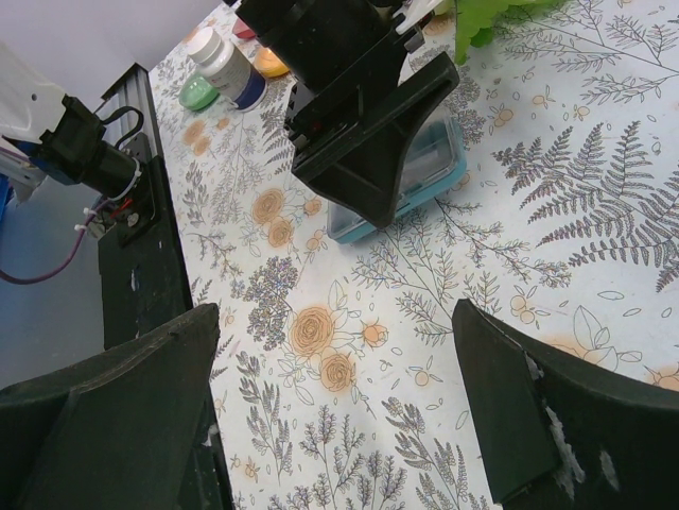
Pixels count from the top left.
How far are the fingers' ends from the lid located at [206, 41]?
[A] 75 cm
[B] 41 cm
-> B
